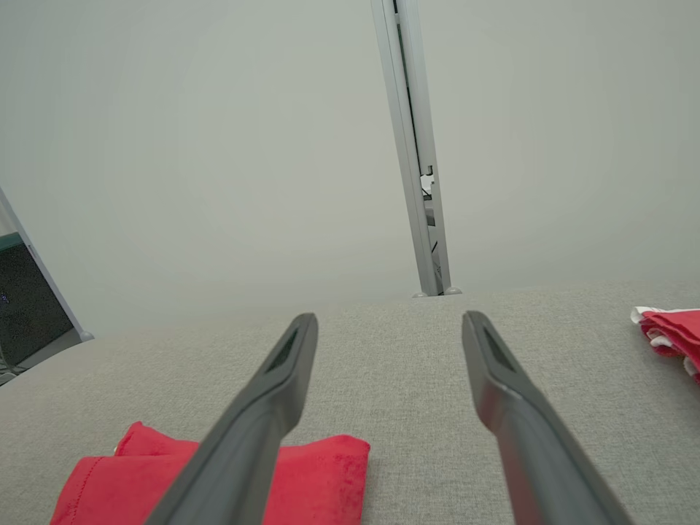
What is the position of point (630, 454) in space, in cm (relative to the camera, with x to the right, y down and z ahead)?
(17.0, 11.7, 19.9)

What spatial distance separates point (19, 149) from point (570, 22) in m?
1.10

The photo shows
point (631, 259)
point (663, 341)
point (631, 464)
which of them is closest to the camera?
point (631, 464)

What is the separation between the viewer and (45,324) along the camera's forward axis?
4.179 ft

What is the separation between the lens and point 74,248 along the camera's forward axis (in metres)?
0.91

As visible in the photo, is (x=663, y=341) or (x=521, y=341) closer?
(x=663, y=341)

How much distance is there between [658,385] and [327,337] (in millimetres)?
307

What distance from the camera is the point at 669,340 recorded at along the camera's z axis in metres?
0.24

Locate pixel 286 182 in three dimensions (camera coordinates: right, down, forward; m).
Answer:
(-0.122, -0.158, 0.724)

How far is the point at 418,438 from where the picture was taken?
248mm

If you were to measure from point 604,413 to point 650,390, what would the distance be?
0.138 feet

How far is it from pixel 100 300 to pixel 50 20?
61.3cm

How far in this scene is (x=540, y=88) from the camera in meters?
0.55

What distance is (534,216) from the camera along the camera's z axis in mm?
634

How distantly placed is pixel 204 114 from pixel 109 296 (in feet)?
1.79

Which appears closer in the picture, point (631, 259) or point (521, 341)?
point (521, 341)

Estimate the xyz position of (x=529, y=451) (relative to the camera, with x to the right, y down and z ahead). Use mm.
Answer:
(33, 35, 63)

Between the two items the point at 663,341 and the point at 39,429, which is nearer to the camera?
the point at 663,341

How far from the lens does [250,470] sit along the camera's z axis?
2.56 inches

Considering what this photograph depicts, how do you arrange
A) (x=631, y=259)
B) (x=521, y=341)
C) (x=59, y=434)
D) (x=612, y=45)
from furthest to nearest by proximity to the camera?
(x=631, y=259) > (x=612, y=45) > (x=59, y=434) > (x=521, y=341)

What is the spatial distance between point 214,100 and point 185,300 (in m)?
0.46

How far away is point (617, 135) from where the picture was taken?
546 mm

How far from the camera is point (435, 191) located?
66.8cm
